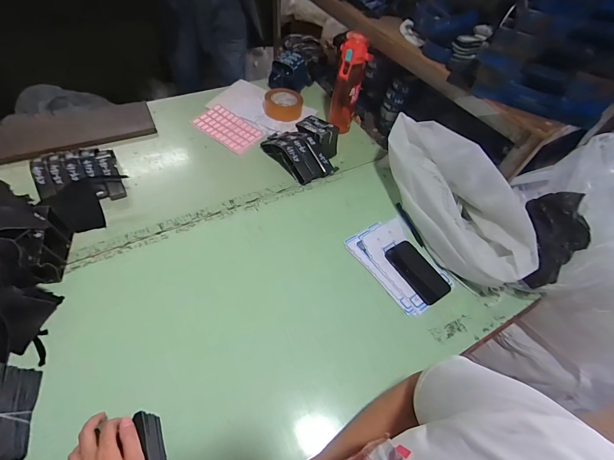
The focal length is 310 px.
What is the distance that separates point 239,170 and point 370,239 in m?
0.403

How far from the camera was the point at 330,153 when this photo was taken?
877 millimetres

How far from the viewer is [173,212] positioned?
736 millimetres

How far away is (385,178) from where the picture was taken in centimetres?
84.4

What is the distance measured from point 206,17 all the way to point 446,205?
1.111 m

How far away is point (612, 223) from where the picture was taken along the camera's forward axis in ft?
1.911

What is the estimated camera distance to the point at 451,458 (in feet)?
0.789

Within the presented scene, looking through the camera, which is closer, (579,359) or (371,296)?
(371,296)

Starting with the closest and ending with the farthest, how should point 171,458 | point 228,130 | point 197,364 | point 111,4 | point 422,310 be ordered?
point 171,458, point 197,364, point 422,310, point 228,130, point 111,4

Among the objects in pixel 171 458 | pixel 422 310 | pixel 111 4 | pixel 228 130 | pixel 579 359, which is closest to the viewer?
pixel 171 458

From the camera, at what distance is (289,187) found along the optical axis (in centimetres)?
80.7

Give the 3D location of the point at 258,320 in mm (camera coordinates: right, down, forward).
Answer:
(-94, 176, 591)

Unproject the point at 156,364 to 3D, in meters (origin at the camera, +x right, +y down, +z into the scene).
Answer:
(-0.270, 0.241, 0.547)

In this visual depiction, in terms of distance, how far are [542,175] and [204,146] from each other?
872 mm

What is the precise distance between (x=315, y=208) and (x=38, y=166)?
637 mm

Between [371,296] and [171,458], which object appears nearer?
[171,458]

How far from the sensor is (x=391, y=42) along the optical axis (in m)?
0.808

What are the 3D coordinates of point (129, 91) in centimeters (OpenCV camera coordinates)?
(-105.0, -81.9, 181.1)

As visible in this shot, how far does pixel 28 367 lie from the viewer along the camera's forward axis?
51.2 centimetres

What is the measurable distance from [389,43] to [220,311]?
2.615ft

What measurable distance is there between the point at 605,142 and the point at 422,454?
0.671 m

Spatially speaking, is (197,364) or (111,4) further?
(111,4)

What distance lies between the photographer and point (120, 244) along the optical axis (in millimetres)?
671
